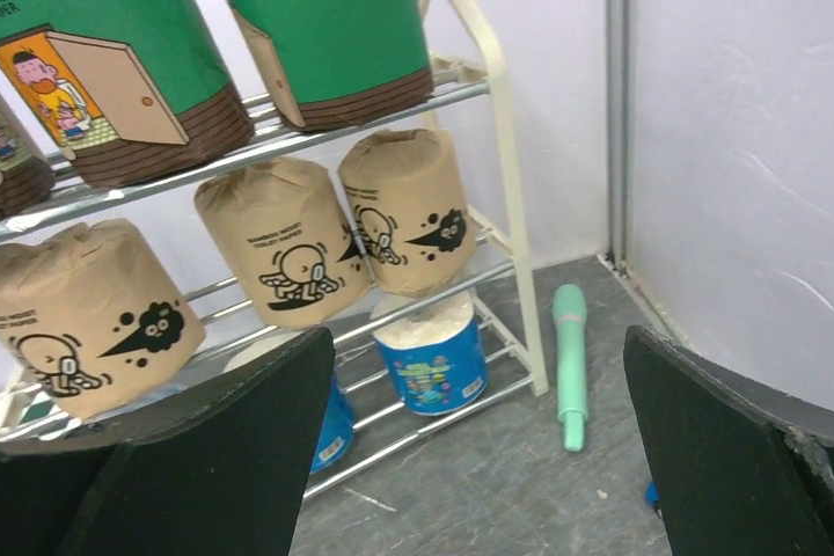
| lateral move to align with the blue-wrapped roll near column 432, row 359 | left 5 cm |
